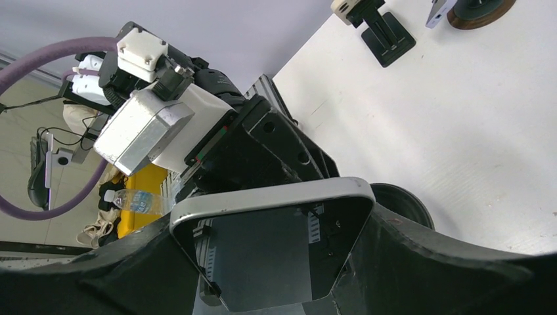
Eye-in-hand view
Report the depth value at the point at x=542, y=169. 339 mm
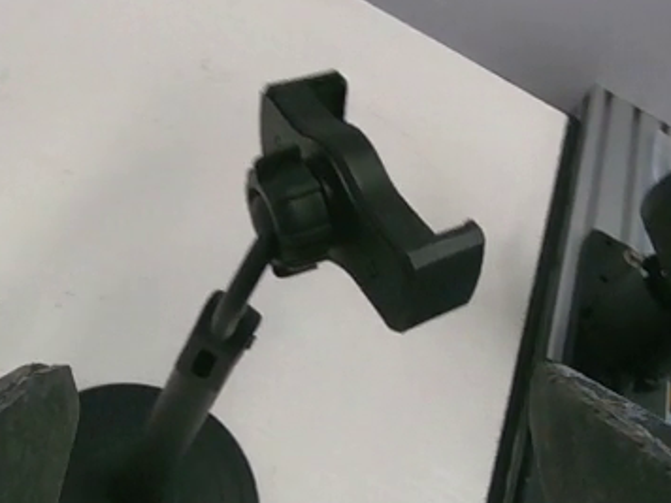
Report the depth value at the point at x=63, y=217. 428 mm
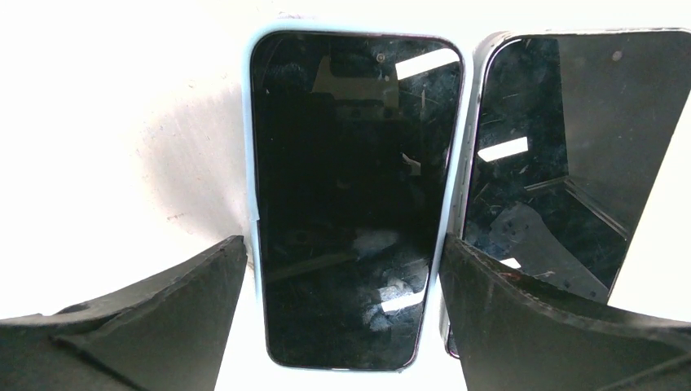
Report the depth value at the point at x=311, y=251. 131 mm
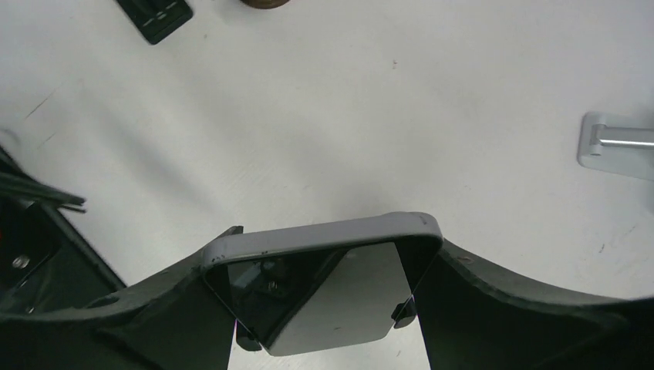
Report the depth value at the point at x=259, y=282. 106 mm
